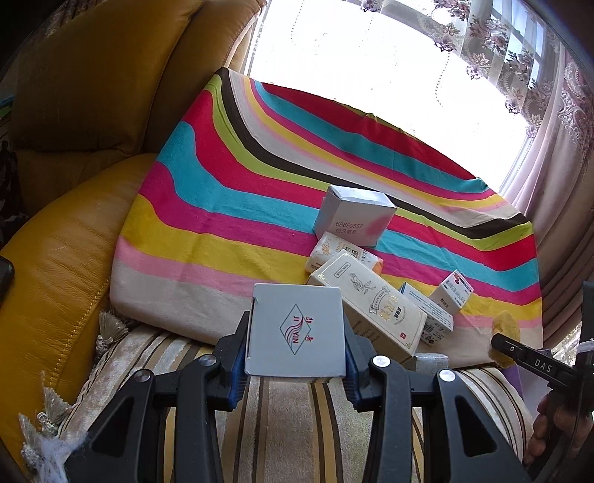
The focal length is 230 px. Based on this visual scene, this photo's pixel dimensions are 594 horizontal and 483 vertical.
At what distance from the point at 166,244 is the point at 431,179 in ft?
2.372

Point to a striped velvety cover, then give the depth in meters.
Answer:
(281,419), 0.107 meters

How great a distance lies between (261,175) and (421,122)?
22.30 inches

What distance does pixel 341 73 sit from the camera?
498mm

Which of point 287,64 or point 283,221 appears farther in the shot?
point 287,64

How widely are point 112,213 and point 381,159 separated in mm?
632

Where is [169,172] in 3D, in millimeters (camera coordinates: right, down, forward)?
(-136, -93, 213)

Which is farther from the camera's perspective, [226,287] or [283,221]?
[283,221]

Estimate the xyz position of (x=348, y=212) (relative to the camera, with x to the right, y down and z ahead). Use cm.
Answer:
(5.9, -4.8, 24.0)

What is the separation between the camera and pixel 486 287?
329 millimetres

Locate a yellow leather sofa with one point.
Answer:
[84,156]

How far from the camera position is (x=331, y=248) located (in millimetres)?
225

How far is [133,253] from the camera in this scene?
0.180m

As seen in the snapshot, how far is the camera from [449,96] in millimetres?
450

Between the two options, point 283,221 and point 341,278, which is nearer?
point 341,278

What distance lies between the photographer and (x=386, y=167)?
0.579m

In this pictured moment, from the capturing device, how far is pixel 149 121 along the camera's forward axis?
0.912 feet

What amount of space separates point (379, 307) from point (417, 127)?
0.681 metres

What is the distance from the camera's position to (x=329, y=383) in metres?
0.147

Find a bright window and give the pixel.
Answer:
(371, 55)
